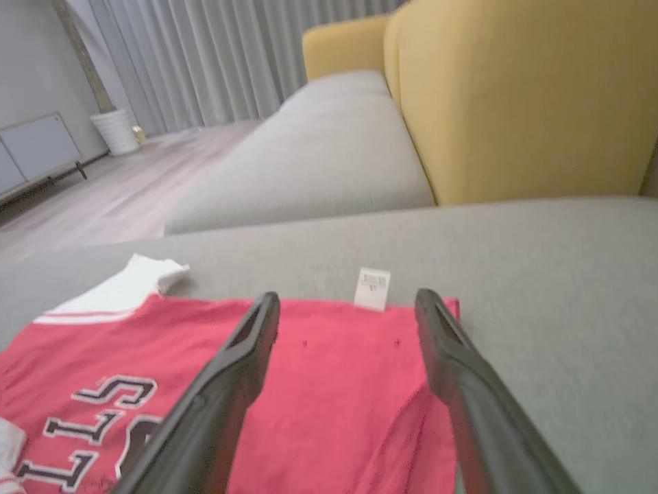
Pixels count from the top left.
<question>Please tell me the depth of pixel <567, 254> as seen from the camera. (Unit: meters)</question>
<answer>around 0.313 metres</answer>
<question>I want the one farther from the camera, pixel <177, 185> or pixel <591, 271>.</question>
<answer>pixel <177, 185></answer>
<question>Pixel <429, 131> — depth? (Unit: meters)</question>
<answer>around 0.726 metres</answer>
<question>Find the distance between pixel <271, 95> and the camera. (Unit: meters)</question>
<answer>around 3.671 metres</answer>
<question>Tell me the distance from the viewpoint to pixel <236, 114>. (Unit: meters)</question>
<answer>around 3.806 metres</answer>
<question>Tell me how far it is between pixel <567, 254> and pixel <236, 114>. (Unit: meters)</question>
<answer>around 3.971 metres</answer>
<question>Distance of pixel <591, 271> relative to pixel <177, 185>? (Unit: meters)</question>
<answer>around 2.187 metres</answer>
